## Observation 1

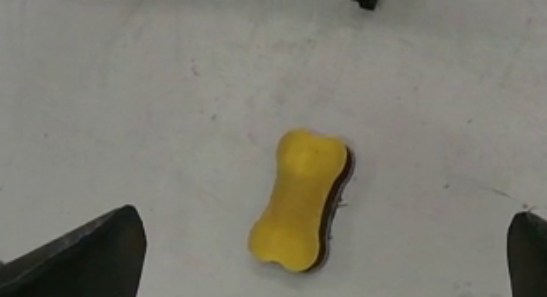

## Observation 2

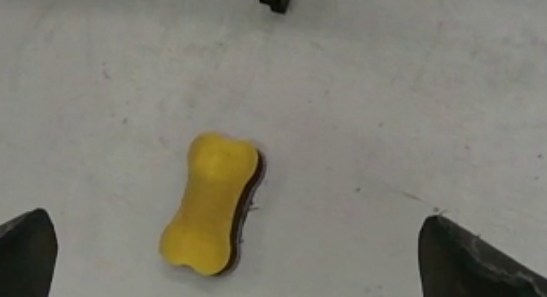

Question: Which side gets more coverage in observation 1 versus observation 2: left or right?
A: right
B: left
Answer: B

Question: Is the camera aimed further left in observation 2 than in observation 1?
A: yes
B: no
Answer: B

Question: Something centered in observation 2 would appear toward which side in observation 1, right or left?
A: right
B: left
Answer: A

